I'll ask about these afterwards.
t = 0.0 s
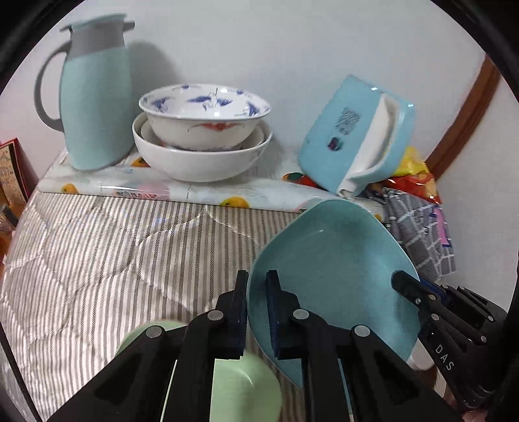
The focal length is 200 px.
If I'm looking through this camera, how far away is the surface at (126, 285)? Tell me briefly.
It's about 6.6 inches away.
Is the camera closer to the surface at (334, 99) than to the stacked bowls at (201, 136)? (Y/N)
N
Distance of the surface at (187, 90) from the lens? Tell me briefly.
Roughly 10.2 inches.
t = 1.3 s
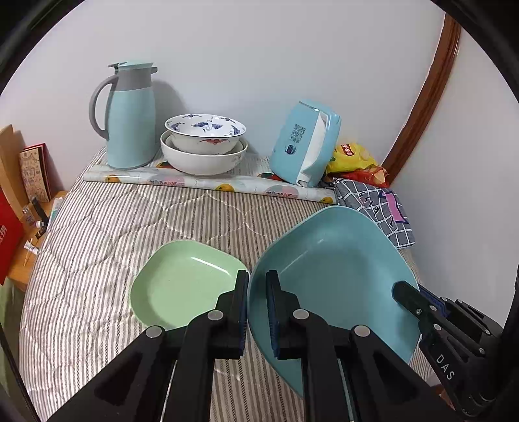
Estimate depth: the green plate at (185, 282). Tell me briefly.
Roughly 10.0 inches from the viewpoint.
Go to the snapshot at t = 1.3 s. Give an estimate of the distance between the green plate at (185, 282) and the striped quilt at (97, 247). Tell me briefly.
roughly 6.5 inches
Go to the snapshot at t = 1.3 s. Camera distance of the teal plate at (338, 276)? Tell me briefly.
Somewhere near 5.7 inches.
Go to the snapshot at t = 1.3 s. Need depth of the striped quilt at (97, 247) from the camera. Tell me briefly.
Roughly 9.7 inches.
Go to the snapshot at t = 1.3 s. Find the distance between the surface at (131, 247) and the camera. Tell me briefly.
10.6 inches from the camera.
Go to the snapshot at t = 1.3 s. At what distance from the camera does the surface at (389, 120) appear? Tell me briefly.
20.1 inches, roughly.
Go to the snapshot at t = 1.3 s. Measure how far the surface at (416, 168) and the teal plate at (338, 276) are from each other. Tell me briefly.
About 27.6 inches, straight-line.
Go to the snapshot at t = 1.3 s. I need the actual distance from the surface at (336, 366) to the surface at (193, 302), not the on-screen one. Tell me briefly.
Close to 8.9 inches.
